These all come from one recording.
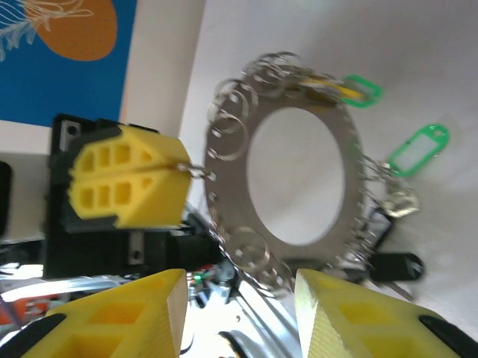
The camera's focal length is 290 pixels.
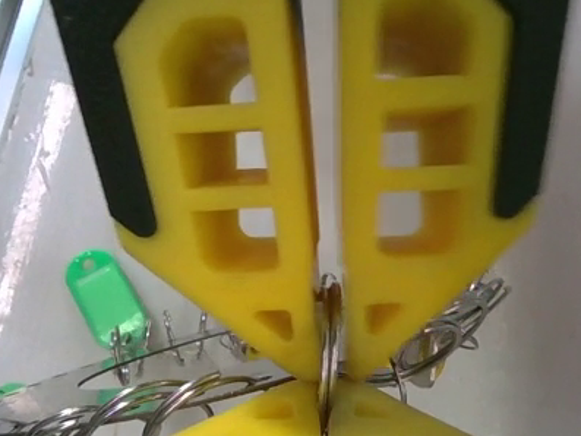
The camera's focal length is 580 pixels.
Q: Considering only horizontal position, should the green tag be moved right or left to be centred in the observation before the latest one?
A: Left
